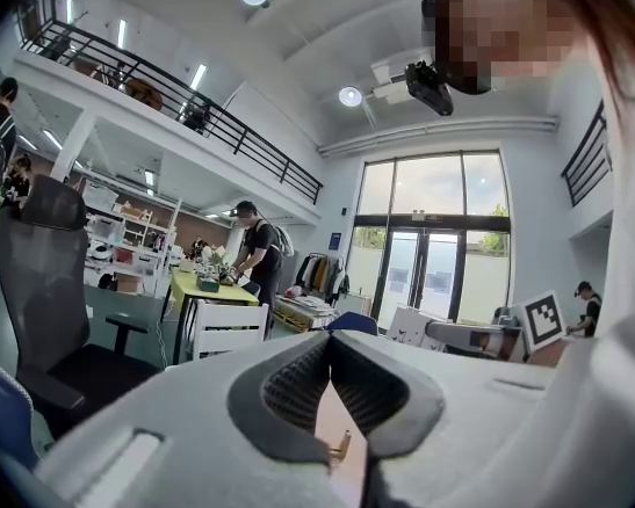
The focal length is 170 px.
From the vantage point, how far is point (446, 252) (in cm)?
297.3

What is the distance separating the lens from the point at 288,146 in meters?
4.148

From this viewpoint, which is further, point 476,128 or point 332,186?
point 332,186

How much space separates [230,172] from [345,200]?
2.847 m

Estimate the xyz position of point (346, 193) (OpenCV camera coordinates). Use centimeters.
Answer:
(77.1, -165.0, 453.2)

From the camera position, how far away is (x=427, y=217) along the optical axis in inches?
129.23

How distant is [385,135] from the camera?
144.71 inches

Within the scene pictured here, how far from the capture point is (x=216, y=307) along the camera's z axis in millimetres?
734

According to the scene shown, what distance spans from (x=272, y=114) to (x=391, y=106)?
309.1cm

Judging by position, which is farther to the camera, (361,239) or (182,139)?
(361,239)

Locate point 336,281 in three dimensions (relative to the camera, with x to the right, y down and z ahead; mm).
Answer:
(386, 578, 3664)

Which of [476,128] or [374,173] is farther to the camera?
[374,173]

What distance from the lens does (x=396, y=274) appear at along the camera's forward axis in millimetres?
3547

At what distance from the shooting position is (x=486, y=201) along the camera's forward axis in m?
2.564

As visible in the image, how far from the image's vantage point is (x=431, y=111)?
10.104 feet

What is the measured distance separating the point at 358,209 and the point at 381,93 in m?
2.866

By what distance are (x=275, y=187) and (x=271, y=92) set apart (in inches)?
101.06
